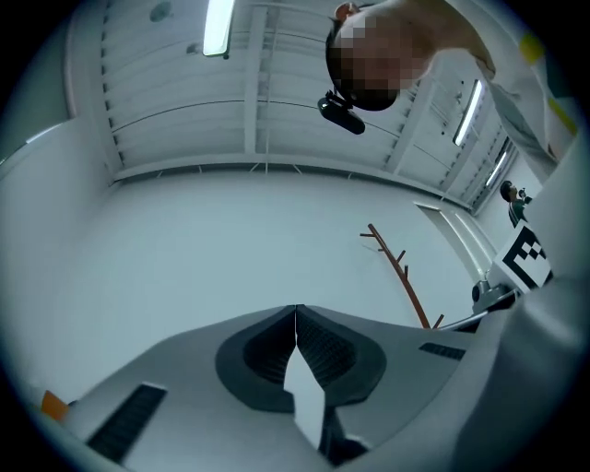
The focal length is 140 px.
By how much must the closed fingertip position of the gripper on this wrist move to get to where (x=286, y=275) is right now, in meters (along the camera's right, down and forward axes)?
(-0.047, 0.134, 0.549)

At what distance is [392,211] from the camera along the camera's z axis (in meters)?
1.236

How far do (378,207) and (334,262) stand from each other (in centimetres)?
88.3

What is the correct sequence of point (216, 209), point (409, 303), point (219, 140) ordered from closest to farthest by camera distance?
point (409, 303) < point (216, 209) < point (219, 140)

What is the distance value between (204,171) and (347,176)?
5.503ft

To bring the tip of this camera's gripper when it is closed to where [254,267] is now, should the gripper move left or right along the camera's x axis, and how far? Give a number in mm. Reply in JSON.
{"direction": "left", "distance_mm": 202}

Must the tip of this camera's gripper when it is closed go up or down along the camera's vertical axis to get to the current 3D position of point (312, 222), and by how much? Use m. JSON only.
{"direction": "up", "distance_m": 0.151}

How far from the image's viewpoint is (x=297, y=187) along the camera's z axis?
4.028 feet

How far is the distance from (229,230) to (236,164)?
0.974 m

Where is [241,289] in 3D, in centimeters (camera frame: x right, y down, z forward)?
(-23.4, 23.5, 57.8)

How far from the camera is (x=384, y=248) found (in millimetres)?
695

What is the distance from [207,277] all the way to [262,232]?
388 millimetres

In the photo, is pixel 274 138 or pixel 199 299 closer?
pixel 199 299

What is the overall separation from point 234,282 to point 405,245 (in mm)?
1201

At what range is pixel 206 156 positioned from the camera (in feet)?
3.665

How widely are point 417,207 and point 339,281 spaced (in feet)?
5.623

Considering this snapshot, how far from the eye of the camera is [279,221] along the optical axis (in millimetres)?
900

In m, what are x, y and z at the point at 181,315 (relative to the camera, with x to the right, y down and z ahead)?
(-0.477, 0.334, 0.440)

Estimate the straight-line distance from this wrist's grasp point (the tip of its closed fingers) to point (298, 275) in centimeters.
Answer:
57.4

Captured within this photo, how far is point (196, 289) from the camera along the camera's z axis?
53.0cm

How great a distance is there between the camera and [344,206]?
3.712ft

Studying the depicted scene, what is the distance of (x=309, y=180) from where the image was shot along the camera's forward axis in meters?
1.363

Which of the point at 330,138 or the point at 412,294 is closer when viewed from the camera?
the point at 412,294

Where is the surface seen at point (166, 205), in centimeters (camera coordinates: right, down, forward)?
(-101.3, -25.2, 85.3)

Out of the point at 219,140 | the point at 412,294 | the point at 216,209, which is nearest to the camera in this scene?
the point at 412,294

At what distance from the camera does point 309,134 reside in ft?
4.209
